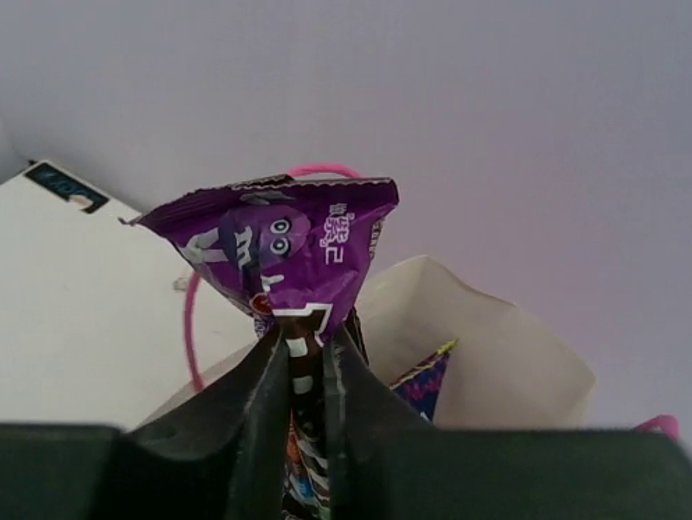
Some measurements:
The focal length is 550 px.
Find the depth of the pink loop handle near x=198, y=336. I need it in mm. Digits only. 548
What's the camera depth reading for the purple snack packet near x=286, y=241, in mm? Digits only. 122
If I'm looking through this camera, how far away is point x=263, y=321, in mm? Digits only. 130
Distance of point x=131, y=326 from the lens, in mm? Digits only. 542
Is point x=461, y=272 located more distant from the camera compared to point x=575, y=220? (yes/no) yes
